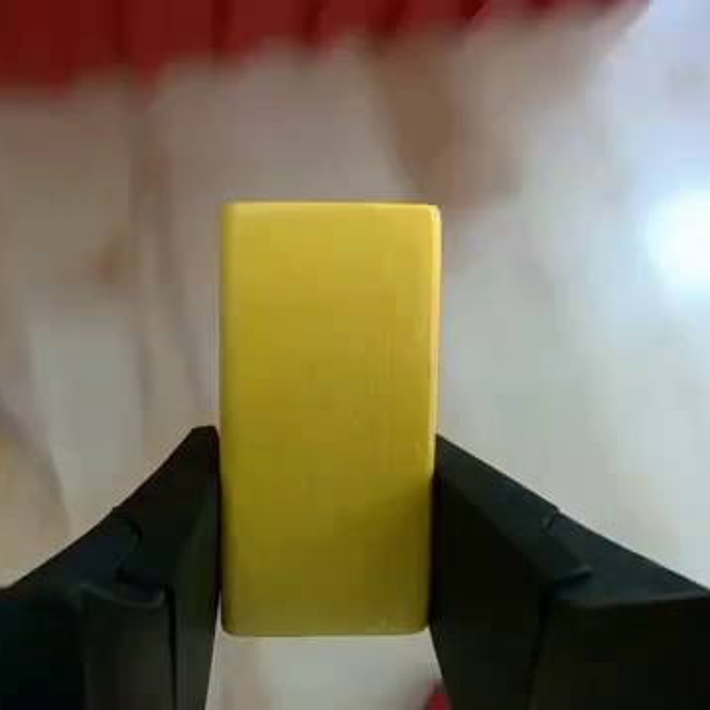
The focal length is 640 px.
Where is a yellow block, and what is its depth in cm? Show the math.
Location: (330, 265)
Edges: (330, 204), (330, 634)
Size in pixels = 634 - 204 = 430 px
Real size ~ 5.9 cm
Distance from the camera = focal length * real size / size in pixels = 640 * 5.9 / 430 = 8.8 cm
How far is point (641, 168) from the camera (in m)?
0.251
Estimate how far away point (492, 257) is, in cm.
23.5
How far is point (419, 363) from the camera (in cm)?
8.7
